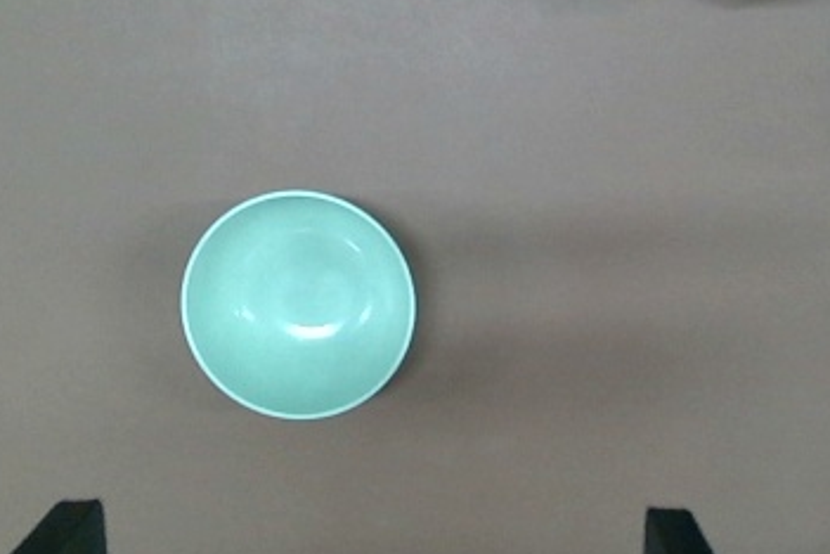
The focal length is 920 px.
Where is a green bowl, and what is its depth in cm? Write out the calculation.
Location: (299, 294)
Endpoints: (183, 305), (415, 305)
Apparent size = 415 − 183 = 232 px
Real size ≈ 13.5 cm
Depth = focal length × real size / apparent size = 920 × 13.5 / 232 = 53.5 cm
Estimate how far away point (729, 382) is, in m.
0.581
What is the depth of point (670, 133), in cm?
56.3
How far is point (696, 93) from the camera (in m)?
0.560
